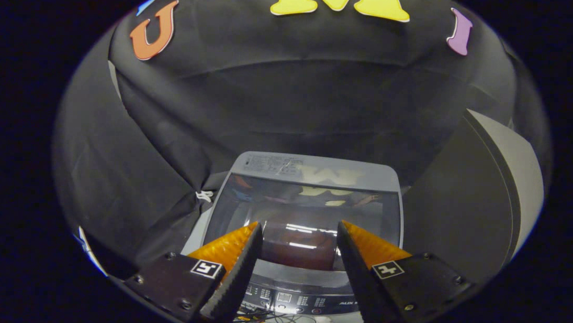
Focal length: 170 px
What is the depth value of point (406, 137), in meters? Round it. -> 0.58 meters
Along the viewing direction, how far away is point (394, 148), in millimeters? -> 649 millimeters
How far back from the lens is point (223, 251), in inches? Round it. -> 4 inches
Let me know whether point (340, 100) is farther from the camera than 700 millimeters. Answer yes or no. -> No
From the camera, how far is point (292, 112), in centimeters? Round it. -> 57 centimeters
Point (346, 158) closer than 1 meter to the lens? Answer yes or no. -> Yes
